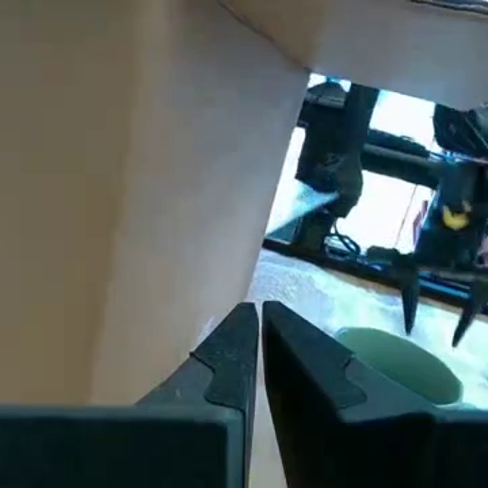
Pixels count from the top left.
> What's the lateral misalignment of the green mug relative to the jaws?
4.6 in to the right
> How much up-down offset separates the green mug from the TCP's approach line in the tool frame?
5.1 in down
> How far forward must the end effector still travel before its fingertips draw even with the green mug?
7.5 in
